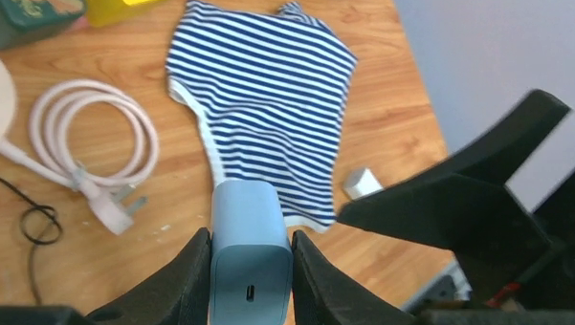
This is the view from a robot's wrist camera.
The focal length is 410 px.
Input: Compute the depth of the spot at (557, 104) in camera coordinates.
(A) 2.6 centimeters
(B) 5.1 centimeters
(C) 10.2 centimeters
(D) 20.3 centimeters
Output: D
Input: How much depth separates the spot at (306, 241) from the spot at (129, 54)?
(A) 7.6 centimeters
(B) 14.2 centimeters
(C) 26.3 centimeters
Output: C
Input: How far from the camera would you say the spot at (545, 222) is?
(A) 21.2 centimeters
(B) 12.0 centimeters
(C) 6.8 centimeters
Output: A
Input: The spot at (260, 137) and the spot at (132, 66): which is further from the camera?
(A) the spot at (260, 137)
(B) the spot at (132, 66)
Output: A
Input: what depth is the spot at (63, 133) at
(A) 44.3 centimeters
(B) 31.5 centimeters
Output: B
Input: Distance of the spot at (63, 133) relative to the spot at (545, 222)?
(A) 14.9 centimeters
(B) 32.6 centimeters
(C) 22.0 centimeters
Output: B
